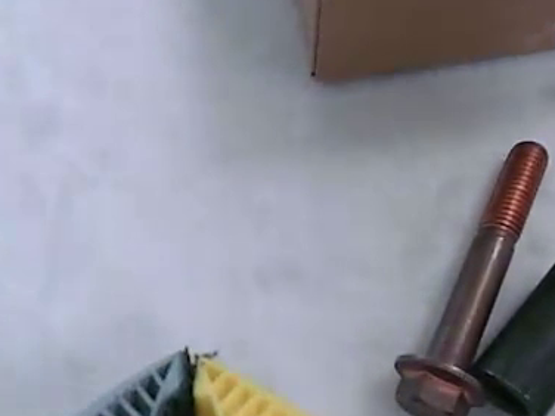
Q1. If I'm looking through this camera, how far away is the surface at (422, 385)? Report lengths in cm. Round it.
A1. 14 centimeters

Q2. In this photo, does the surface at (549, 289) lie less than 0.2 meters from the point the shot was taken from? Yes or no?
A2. Yes

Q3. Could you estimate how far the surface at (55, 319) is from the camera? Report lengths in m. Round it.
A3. 0.17 meters

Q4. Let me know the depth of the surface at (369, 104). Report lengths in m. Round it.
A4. 0.19 meters

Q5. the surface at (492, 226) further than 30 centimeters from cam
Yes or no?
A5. No

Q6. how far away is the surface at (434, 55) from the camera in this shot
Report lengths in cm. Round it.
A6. 18 centimeters

